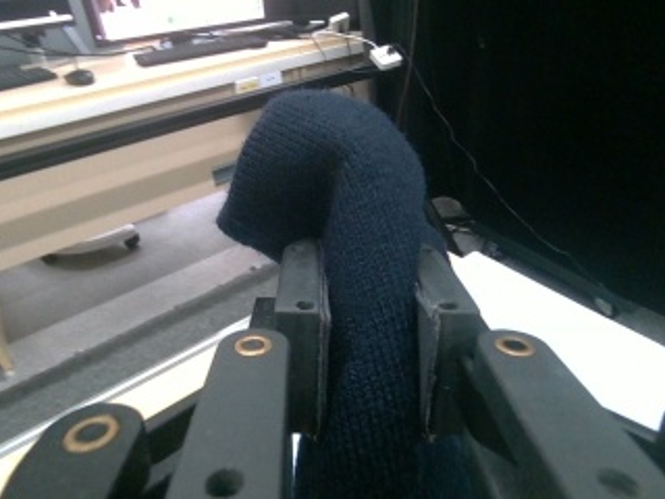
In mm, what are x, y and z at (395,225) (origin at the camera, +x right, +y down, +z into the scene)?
(13, -5, 93)

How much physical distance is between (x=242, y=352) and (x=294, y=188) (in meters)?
0.048

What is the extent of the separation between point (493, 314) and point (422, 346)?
1.694 feet

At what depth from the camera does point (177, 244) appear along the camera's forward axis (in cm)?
187.4

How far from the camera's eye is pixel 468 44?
4.701ft

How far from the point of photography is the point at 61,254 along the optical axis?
1806 millimetres

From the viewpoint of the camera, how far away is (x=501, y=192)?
5.147 feet

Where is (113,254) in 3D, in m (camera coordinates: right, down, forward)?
(-0.908, 0.021, 1.825)

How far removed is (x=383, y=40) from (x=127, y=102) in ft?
2.481

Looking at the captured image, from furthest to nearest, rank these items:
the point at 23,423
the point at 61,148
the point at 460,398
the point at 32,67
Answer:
the point at 32,67 → the point at 23,423 → the point at 61,148 → the point at 460,398

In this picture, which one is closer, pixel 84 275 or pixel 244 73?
pixel 244 73

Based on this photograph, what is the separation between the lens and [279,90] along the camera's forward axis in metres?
1.159

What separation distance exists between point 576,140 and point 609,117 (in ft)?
0.356

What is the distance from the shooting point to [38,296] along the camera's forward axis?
63.83 inches

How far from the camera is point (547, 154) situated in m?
1.359

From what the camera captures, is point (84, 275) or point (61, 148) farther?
point (84, 275)

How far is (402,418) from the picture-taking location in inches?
3.15
